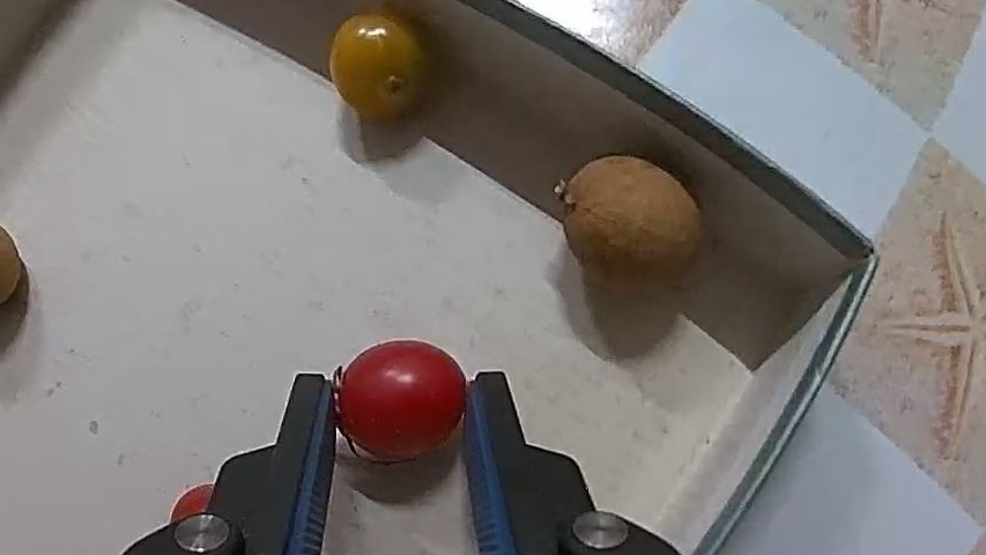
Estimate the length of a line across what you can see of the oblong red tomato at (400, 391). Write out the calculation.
Actual span ≈ 2.2 cm
Endpoints: (400, 340), (400, 463)
Span in the image = 463 - 340 = 123 px
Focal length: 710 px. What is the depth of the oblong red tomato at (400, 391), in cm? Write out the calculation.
Depth = focal length · actual span / span in the image = 710 · 2.2 / 123 = 12.7 cm
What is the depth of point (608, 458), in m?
0.128
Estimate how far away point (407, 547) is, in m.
0.130
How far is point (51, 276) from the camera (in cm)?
16.1
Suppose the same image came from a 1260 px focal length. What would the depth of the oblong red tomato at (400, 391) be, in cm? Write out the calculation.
Depth = focal length · actual span / span in the image = 1260 · 2.2 / 123 = 22.5 cm
